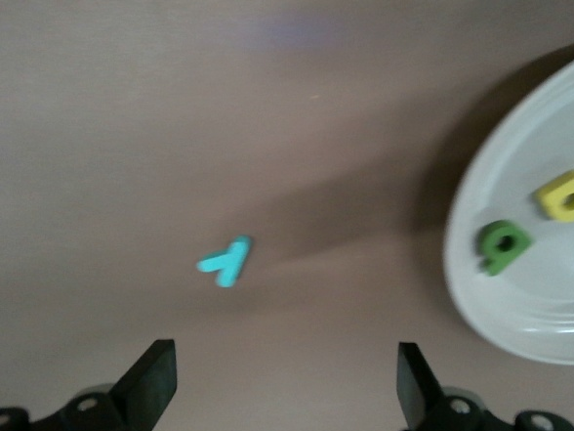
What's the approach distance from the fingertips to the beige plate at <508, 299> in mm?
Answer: 68 mm.
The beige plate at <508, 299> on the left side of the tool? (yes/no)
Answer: No.
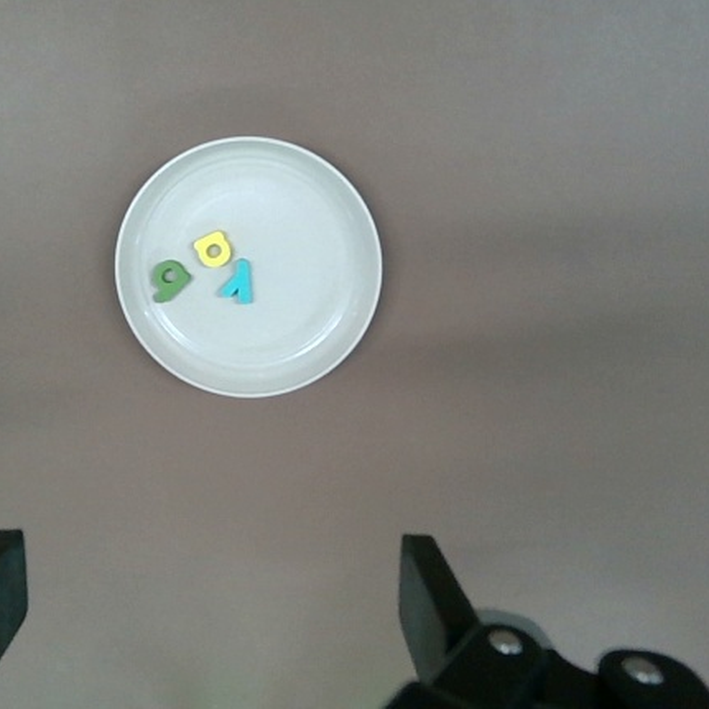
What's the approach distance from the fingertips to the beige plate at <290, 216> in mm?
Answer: 331 mm.
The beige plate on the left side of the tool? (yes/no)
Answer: No.
